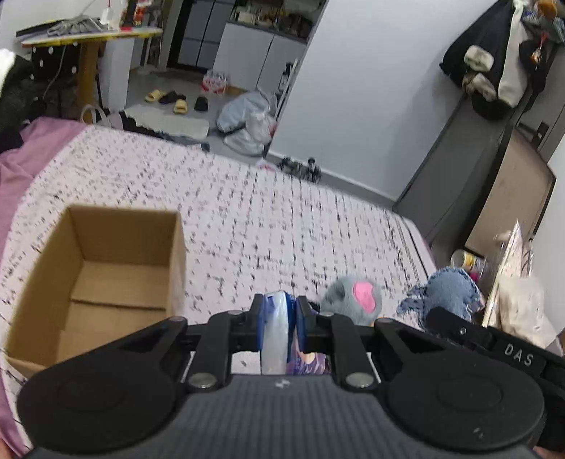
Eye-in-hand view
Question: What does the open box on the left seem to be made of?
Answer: Cardboard

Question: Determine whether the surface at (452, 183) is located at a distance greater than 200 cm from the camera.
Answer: No.

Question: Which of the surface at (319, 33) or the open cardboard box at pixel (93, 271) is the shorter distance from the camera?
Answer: The open cardboard box at pixel (93, 271).

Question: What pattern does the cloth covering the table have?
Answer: It has small dark marks scattered over a white background.

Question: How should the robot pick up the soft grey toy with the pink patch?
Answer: With a gentle, light squeeze

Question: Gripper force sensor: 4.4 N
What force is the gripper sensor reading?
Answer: 4.4 N

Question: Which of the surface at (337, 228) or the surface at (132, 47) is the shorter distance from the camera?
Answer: The surface at (337, 228).

